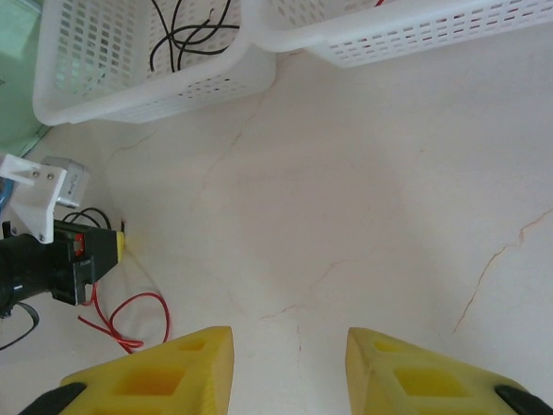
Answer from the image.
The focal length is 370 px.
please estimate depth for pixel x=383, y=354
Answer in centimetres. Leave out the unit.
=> 7.5
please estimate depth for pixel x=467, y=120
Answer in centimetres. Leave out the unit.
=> 27.9
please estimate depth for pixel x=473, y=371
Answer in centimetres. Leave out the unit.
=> 6.8
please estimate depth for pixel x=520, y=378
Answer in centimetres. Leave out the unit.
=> 23.6
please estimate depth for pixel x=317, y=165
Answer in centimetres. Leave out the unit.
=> 33.2
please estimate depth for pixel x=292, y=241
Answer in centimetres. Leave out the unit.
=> 33.1
